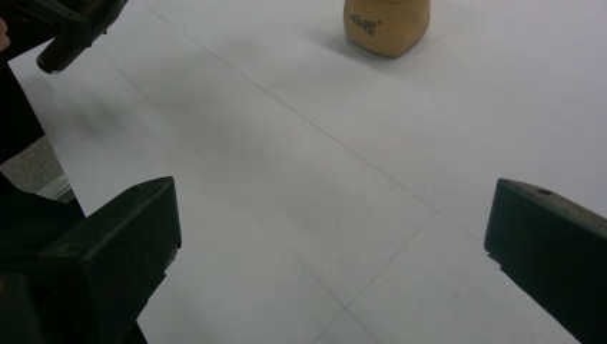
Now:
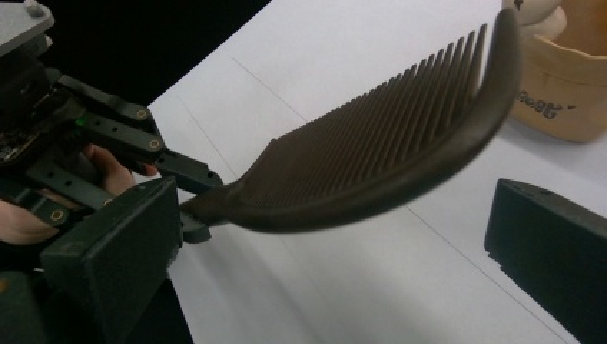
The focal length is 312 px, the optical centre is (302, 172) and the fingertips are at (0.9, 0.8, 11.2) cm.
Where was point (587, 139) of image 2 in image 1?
[397, 54]
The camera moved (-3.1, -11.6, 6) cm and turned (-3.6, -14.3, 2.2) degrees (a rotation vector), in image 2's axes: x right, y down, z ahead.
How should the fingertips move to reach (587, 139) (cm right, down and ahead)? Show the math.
Same point in image 1: (397, 54)
Lens distortion: small
Corrected for the turn = (397, 54) rotated by (3.6, 14.3, -2.2) degrees = (490, 9)
Parallax in y = 9 - 139 = -130 px
Pixels from centre = 9 - 172 = -163 px
Depth = (focal length · move down - pixels from centre · move ahead) / parallax = (312 · (-11.6) - (-163) · 6) / (-130) = (-3619.2 - (-978)) / (-130) = -2641.2 / (-130) = 20.3 cm
Right of the camera ≈ 18.8 cm
Down from the camera ≈ -2.2 cm
Offset = (right, down, depth) - fingertips = (18.8, -2.2, 20.3) - (0.9, 0.8, 11.2) = (17.9, -3.0, 9.1) cm
Between the fingers? no
